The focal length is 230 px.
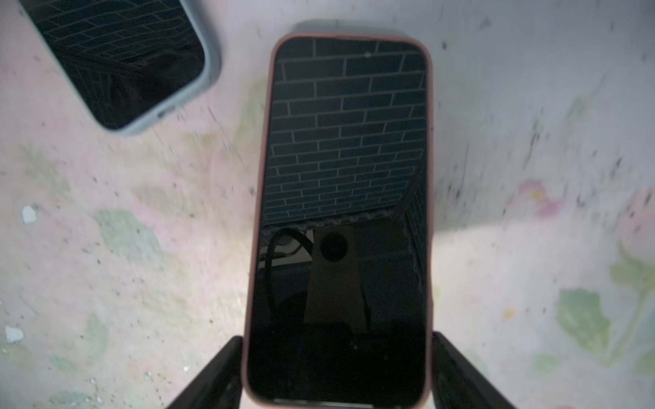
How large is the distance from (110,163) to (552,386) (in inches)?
12.61

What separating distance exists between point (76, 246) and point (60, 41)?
4.38 inches

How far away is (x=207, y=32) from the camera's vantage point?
117mm

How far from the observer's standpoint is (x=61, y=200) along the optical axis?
144 millimetres

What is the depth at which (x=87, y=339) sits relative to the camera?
168 mm

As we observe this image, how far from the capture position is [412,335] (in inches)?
3.46

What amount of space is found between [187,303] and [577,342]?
10.33 inches

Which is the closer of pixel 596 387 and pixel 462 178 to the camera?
pixel 462 178

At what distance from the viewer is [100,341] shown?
16.7 centimetres

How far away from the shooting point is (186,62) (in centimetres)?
11.2

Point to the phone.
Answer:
[340,177]

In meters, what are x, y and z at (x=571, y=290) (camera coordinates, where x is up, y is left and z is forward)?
(-0.044, -0.149, 0.144)

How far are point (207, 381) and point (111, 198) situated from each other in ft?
0.443

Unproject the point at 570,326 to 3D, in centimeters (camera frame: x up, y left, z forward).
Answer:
(-6.8, -15.5, 15.0)

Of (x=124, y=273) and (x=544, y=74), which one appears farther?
(x=124, y=273)

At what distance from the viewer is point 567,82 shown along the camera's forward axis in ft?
0.386

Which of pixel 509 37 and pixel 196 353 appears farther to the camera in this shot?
pixel 196 353

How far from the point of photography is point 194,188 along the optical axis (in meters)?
0.139
